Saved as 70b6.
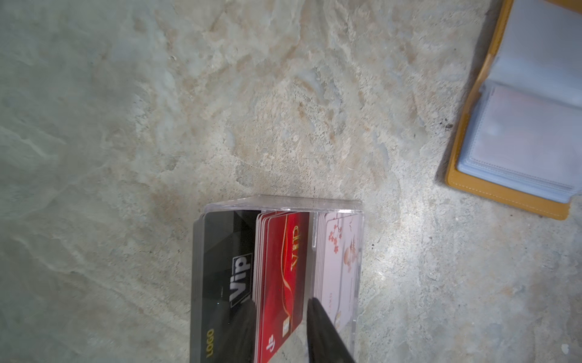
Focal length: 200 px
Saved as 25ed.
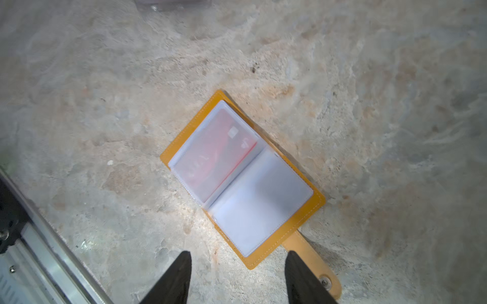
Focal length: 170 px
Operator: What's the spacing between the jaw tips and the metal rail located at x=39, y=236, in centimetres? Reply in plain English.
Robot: The gap is 33.7 centimeters.
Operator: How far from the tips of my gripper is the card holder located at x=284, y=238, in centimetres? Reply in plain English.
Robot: Close to 9.6 centimeters.
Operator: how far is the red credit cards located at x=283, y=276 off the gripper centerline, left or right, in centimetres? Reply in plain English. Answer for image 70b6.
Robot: Should be 0.4 centimeters to the right.
